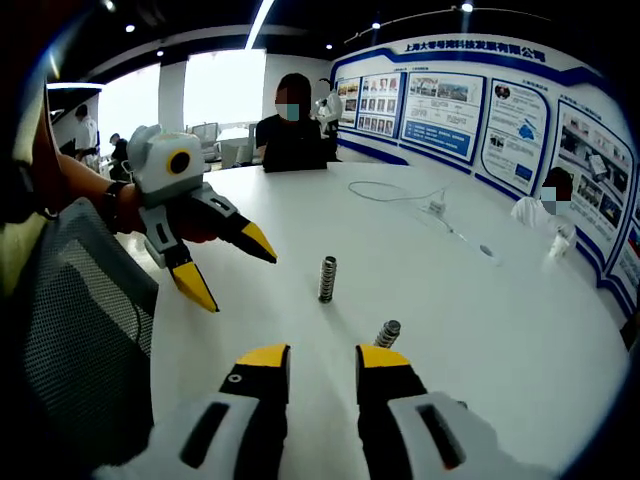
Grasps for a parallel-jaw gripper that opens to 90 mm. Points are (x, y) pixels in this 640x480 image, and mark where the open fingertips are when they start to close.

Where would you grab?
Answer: [[310, 279], [343, 284]]

